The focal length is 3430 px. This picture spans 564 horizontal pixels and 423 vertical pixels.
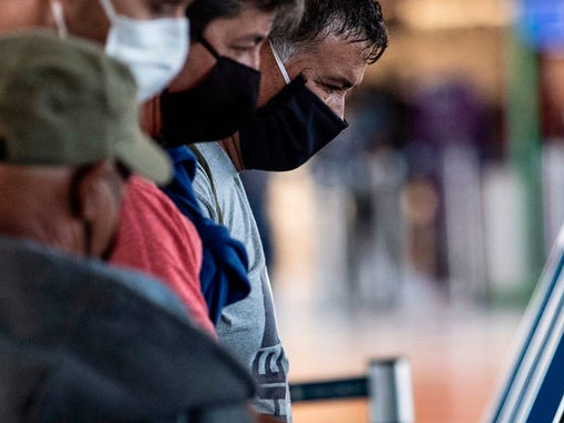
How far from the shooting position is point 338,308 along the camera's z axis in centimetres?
2187

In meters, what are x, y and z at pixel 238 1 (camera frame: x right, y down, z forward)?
(-0.05, -0.25, 4.12)

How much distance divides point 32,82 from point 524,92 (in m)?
19.8

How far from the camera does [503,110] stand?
3169 cm

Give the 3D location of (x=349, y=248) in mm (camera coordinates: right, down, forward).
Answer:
(444, 244, 22405)

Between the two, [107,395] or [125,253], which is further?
[125,253]

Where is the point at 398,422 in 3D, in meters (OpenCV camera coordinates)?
(0.22, 0.40, 6.46)

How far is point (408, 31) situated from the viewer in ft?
145

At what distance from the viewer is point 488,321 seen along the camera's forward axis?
20.3m

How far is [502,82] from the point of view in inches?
1660

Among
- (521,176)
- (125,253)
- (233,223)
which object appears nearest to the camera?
(125,253)

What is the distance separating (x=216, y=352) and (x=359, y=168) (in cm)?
1955

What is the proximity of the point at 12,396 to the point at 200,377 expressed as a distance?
0.18m

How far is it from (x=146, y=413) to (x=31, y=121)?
0.27 m

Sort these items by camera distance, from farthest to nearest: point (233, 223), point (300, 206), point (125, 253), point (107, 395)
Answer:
point (300, 206), point (233, 223), point (125, 253), point (107, 395)

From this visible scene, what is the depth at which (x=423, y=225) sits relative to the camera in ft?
84.7

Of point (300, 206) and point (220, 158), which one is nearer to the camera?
point (220, 158)

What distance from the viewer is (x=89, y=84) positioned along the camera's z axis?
9.28ft

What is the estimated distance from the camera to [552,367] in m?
5.34

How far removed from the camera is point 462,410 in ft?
44.4

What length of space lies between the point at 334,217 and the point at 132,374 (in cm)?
1960

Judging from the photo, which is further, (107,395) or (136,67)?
(136,67)

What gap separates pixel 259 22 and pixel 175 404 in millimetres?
1530
